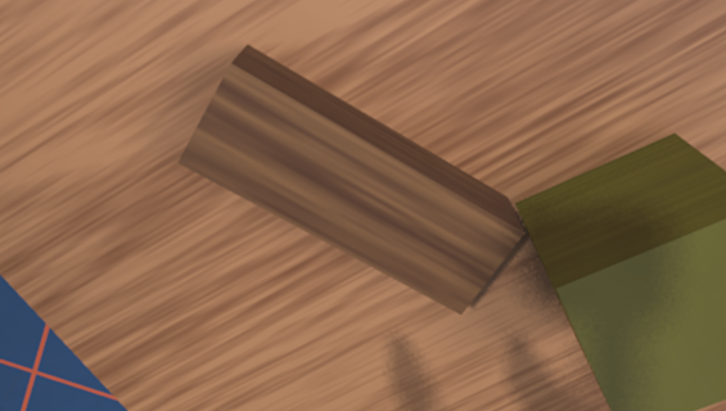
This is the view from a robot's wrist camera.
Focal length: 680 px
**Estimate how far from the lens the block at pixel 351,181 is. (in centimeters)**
21.9 centimeters

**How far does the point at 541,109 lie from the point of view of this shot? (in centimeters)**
24.0 centimeters

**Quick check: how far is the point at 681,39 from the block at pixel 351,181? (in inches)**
4.8 inches

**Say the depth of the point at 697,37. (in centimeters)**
22.9 centimeters

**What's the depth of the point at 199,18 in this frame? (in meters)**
0.228 meters

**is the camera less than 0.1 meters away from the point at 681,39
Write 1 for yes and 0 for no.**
0

